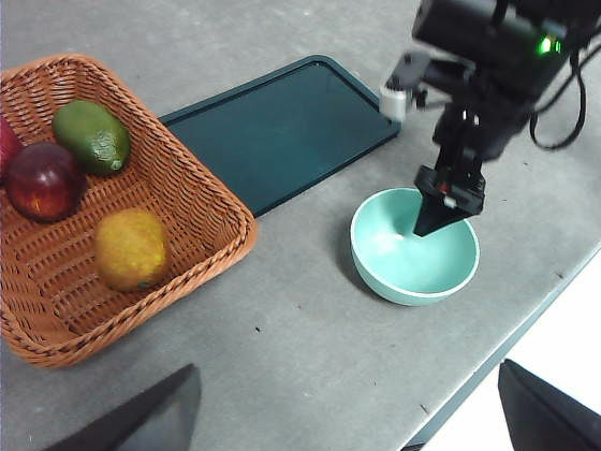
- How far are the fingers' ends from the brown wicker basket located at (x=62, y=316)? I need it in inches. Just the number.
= 14.1
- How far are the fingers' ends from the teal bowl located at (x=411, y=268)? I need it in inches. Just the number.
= 14.4
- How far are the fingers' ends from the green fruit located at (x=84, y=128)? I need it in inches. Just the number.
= 16.4
